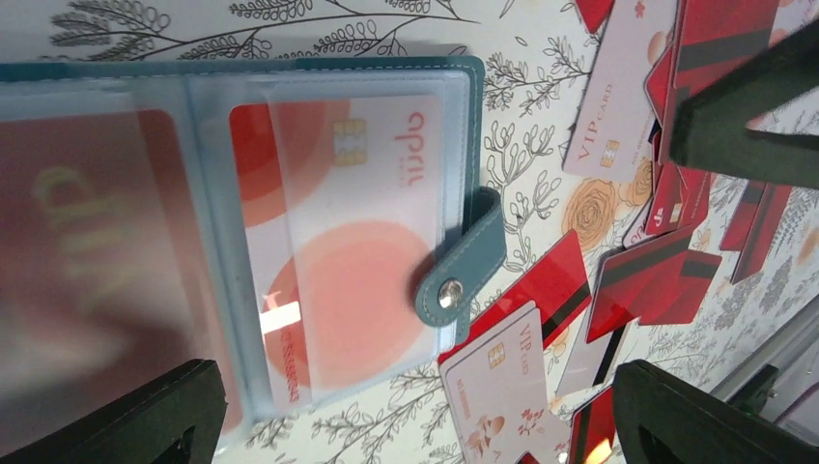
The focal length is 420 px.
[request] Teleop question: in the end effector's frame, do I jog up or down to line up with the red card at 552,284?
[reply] down
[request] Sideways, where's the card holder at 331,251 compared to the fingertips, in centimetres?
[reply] left 2.3cm
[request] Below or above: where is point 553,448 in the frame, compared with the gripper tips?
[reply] below
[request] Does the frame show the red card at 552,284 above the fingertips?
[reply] yes
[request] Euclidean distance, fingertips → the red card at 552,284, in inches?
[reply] approximately 4.6in
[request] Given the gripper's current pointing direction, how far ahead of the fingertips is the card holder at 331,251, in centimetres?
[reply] approximately 2.5cm
